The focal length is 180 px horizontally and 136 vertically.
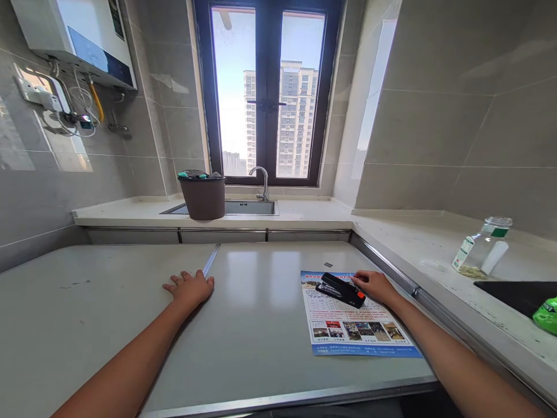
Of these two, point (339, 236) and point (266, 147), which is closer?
point (339, 236)

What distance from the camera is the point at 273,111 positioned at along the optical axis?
1174mm

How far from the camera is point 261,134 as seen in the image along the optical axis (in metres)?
1.285

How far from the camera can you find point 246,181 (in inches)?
54.44

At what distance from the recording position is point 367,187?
94.6cm

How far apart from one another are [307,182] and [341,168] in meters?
0.288

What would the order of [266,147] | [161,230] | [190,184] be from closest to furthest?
[190,184]
[161,230]
[266,147]

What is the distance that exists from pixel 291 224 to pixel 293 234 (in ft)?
0.349

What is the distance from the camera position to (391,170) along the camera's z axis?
3.034 feet

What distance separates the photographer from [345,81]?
41.34 inches

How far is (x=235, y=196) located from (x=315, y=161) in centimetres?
69.8

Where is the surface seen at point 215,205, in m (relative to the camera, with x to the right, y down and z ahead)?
(-0.299, -0.023, 0.855)

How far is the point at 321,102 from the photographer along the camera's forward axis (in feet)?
3.818

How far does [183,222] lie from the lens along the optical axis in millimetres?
881

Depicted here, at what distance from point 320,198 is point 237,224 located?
0.740 meters

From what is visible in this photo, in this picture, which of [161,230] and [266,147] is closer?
[161,230]

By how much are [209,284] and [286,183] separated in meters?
1.136

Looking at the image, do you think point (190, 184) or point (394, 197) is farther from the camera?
point (394, 197)

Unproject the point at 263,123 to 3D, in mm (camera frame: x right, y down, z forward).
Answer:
(-101, -774, 1239)

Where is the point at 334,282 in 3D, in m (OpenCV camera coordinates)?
(0.155, 0.270, 0.494)

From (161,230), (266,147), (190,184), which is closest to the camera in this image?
(190,184)

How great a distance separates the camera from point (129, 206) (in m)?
1.061

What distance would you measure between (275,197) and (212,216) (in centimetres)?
58.9
